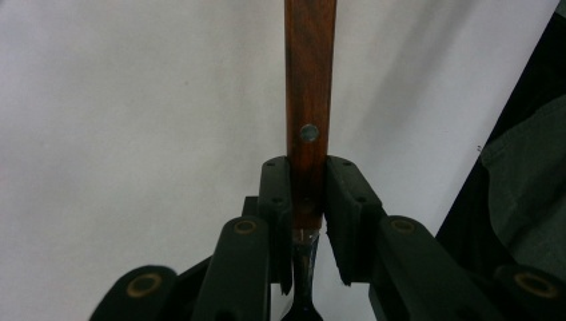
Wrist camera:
Which of these is closer to the viewer: pixel (x=418, y=79) or pixel (x=50, y=141)?
Answer: pixel (x=50, y=141)
Which of these is closer to the viewer: pixel (x=287, y=64) or pixel (x=455, y=67)?
Answer: pixel (x=287, y=64)
Which of these is closer to the viewer: pixel (x=62, y=274) or pixel (x=437, y=42)?
Answer: pixel (x=62, y=274)
How far into the scene is pixel (x=506, y=91), counting from the camera?
Answer: about 0.153 m
Pixel (x=62, y=274) to pixel (x=287, y=64), how far?
Answer: about 0.128 m
